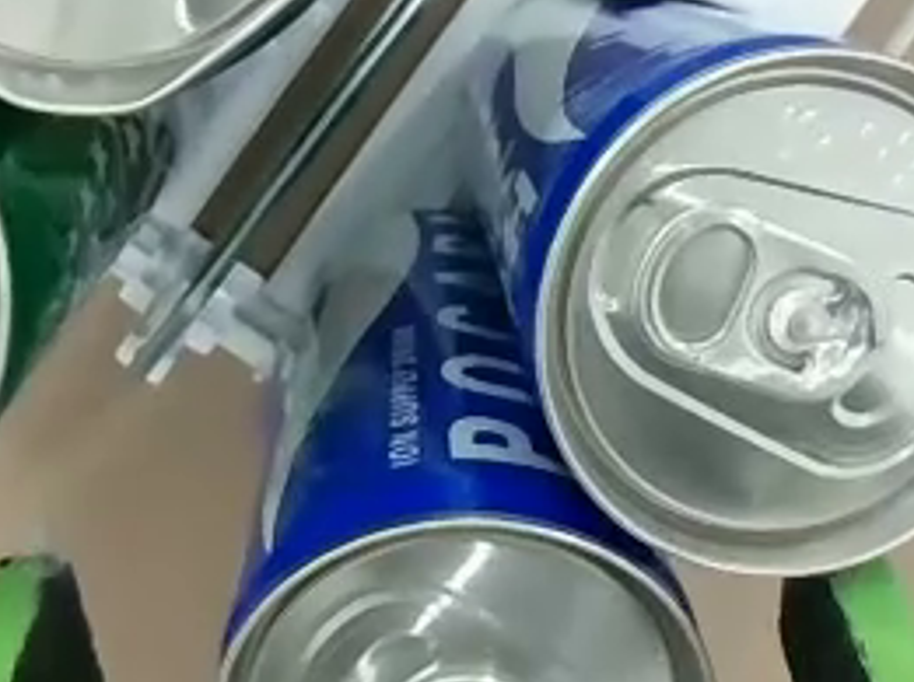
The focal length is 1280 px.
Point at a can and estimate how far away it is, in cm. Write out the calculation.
Position in the image: (782, 253)
Edges: (662, 542), (814, 40)
Span in pixels = √((814 − 662)² + (542 − 40)²) = 525 px
Physical span ≈ 4.8 cm
Distance from the camera = focal length × physical span ÷ span in pixels = 1280 × 4.8 ÷ 525 = 11.7 cm
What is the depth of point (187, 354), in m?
0.25
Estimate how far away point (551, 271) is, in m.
0.11
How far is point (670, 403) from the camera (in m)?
0.11
